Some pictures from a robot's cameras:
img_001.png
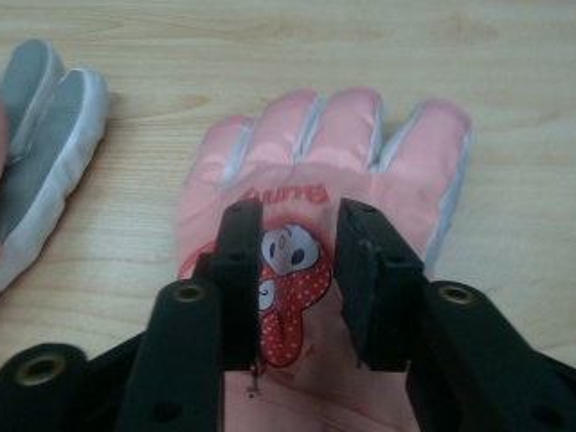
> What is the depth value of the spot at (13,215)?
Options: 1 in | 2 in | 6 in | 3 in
6 in
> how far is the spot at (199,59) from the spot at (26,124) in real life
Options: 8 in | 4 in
4 in
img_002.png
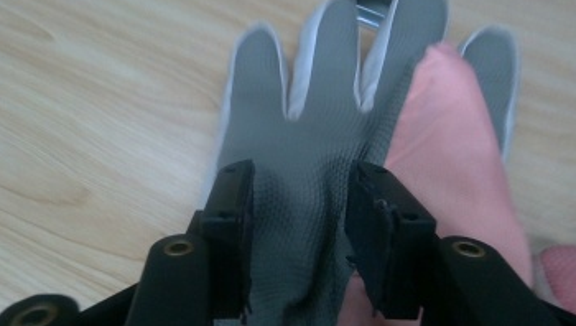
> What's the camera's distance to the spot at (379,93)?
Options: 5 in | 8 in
5 in
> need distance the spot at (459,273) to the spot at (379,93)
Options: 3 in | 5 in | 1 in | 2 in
3 in
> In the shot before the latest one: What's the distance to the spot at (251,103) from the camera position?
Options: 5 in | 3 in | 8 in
8 in
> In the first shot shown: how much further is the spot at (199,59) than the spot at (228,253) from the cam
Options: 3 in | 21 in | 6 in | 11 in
6 in
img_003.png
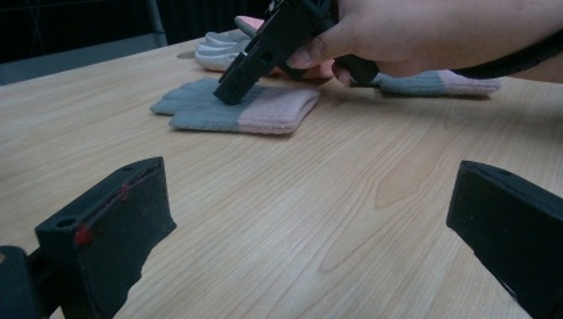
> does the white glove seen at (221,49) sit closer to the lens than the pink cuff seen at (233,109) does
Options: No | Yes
No
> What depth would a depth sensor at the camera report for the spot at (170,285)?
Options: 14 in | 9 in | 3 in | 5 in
5 in
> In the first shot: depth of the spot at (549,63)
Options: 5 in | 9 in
9 in
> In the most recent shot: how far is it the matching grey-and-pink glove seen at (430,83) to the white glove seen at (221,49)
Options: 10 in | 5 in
10 in
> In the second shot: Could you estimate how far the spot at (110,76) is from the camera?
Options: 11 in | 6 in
6 in
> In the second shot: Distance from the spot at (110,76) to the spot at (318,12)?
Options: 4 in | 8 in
4 in
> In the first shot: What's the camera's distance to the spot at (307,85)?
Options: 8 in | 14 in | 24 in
8 in
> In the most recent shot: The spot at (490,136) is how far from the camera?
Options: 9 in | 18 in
9 in
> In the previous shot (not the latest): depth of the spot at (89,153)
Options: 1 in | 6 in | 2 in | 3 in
6 in
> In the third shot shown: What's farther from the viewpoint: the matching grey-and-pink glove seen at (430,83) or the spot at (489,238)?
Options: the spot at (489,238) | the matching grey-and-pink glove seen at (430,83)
the matching grey-and-pink glove seen at (430,83)
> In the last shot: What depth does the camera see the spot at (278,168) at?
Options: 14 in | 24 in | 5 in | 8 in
8 in
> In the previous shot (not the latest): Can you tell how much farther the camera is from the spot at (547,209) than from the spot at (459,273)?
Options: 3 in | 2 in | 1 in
3 in
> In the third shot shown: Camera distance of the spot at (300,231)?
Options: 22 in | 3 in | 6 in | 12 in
6 in
